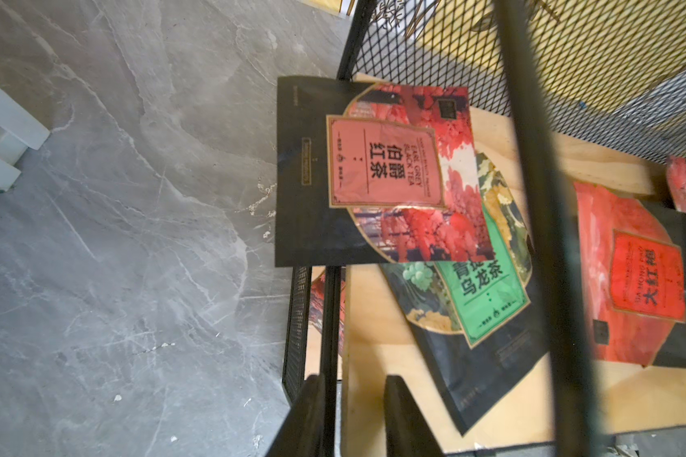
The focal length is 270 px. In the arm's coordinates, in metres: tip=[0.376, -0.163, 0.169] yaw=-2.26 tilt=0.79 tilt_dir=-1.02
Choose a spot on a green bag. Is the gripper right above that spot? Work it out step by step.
Green bag: pixel (482, 300)
Spot straight below the gripper: (348, 393)
Offset right in the image: about 0.052 m
Offset up in the image: about 0.030 m
Image right, in the arm's axes = (cos(yaw), sin(yaw)) = (cos(-2.26), sin(-2.26)) = (-0.636, -0.772)
Image up, in the arm's axes = (-sin(yaw), cos(yaw)) = (0.772, -0.636)
Move = offset right * image right + offset up * image up = 0.052 * (-0.636, -0.772) + 0.030 * (0.772, -0.636) = (-0.010, -0.059) m
New position = tip + move = (0.376, -0.163) + (-0.010, -0.059) = (0.366, -0.222) m
Distance to move = sqrt((-0.010)^2 + (-0.059)^2) = 0.060 m
Lined up (within 0.02 m)? 0.060 >= 0.02, so no
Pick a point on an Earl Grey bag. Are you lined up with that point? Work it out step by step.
Earl Grey bag: pixel (380, 169)
Spot straight below the gripper: (348, 393)
Offset right in the image: about 0.009 m
Offset up in the image: about 0.076 m
Image right, in the arm's axes = (cos(yaw), sin(yaw)) = (cos(-2.26), sin(-2.26)) = (-0.636, -0.772)
Image up, in the arm's axes = (-sin(yaw), cos(yaw)) = (0.772, -0.636)
Move = offset right * image right + offset up * image up = 0.009 * (-0.636, -0.772) + 0.076 * (0.772, -0.636) = (0.053, -0.055) m
New position = tip + move = (0.376, -0.163) + (0.053, -0.055) = (0.429, -0.218) m
Distance to move = sqrt(0.053^2 + (-0.055)^2) = 0.076 m
Lined up (within 0.02 m)? 0.076 >= 0.02, so no
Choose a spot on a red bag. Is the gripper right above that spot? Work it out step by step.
Red bag: pixel (634, 291)
Spot straight below the gripper: (348, 393)
Offset right in the image: about 0.137 m
Offset up in the image: about 0.035 m
Image right, in the arm's axes = (cos(yaw), sin(yaw)) = (cos(-2.26), sin(-2.26)) = (-0.636, -0.772)
Image up, in the arm's axes = (-sin(yaw), cos(yaw)) = (0.772, -0.636)
Move = offset right * image right + offset up * image up = 0.137 * (-0.636, -0.772) + 0.035 * (0.772, -0.636) = (-0.060, -0.128) m
New position = tip + move = (0.376, -0.163) + (-0.060, -0.128) = (0.316, -0.291) m
Distance to move = sqrt((-0.060)^2 + (-0.128)^2) = 0.141 m
Lined up (within 0.02 m)? 0.141 >= 0.02, so no
